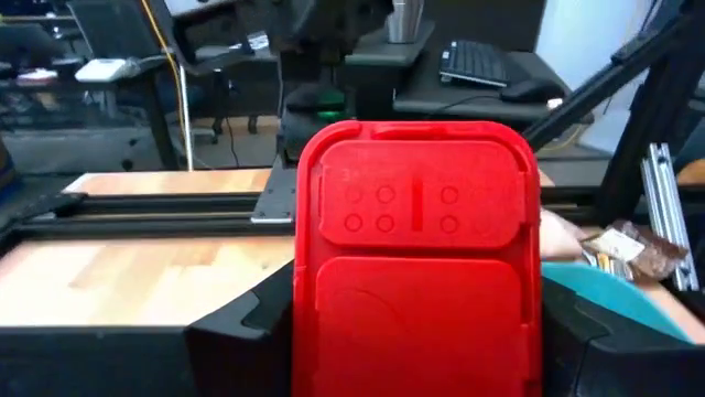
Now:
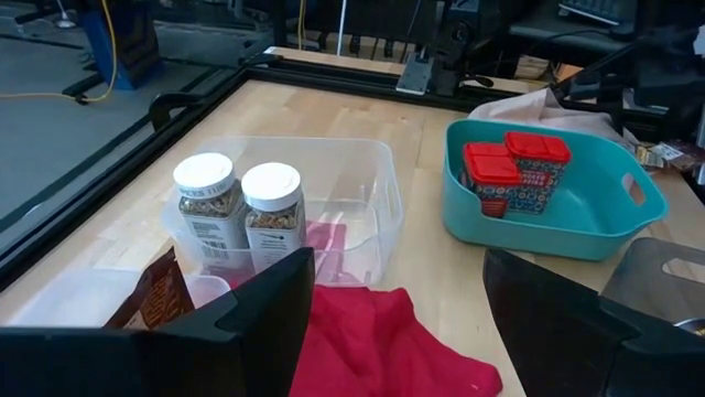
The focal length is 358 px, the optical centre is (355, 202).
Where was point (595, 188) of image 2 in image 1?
hidden
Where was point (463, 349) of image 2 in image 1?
out of view
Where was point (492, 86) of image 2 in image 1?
hidden
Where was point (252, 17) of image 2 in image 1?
[131, 114]
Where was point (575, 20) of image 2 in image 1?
[462, 84]
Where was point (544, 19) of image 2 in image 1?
[430, 87]
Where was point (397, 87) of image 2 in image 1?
[253, 217]
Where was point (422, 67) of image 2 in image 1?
[290, 175]
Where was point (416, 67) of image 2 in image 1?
[283, 177]
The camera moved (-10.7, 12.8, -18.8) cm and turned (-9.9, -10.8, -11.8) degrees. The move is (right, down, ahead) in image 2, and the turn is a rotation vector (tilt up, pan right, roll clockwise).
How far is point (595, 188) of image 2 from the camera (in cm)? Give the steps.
In image 1: hidden, so can't triangulate
Depth ≈ 42.6 cm
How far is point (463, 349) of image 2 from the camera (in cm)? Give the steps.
In image 1: out of view, so can't triangulate
Depth ≈ 29.9 cm
